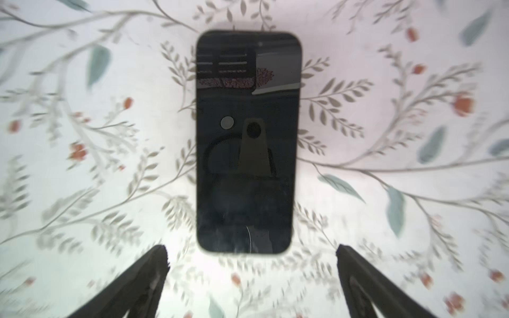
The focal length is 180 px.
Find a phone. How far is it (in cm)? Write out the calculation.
Position in the image: (248, 142)
Edges: (196, 141), (296, 143)
Apparent span = √((296 - 196)² + (143 - 141)²) = 100 px
True span ≈ 7.1 cm
Depth = focal length × true span / apparent span = 180 × 7.1 / 100 = 12.8 cm
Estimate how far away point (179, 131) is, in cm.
13.3
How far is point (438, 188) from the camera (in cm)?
13.9
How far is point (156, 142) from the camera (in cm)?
13.4
